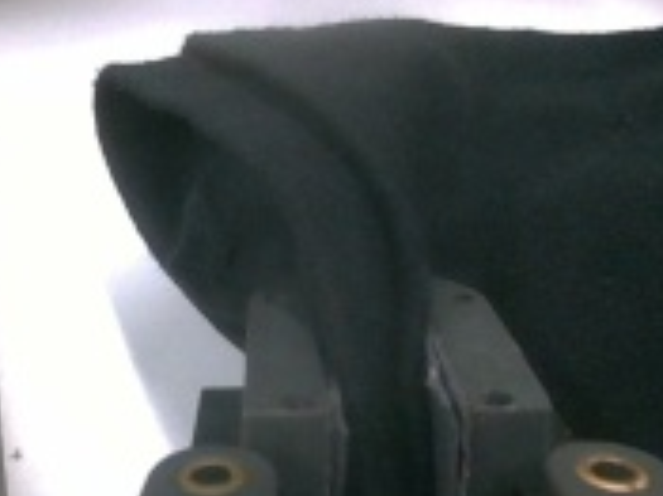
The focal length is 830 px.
Operator: Which is farther from the spot the photo was taken from, the surface at (35, 13) or the surface at (153, 274)? Answer in a sentence.
Robot: Given the surface at (35, 13) and the surface at (153, 274), the farther one from the lens is the surface at (35, 13).
Operator: Camera-to-surface at (66, 51) range? Answer in a sentence.
Robot: Looking through the camera, the surface at (66, 51) is about 223 mm away.
Operator: Give the depth of the surface at (585, 54) relative to the camera. Answer in a sentence.
Robot: The surface at (585, 54) sits 199 mm from the camera.
